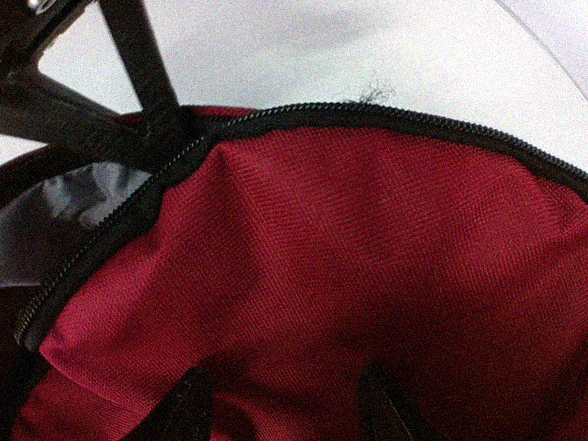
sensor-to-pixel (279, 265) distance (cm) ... 10
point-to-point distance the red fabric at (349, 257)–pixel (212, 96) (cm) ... 13
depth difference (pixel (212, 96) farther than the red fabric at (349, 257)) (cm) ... 8
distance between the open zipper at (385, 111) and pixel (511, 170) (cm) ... 5
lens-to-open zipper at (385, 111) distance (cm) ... 10
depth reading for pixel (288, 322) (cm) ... 10
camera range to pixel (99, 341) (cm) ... 9
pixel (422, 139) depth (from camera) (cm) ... 10
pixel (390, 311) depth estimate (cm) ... 10
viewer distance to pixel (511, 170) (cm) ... 10
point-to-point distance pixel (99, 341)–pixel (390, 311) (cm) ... 10
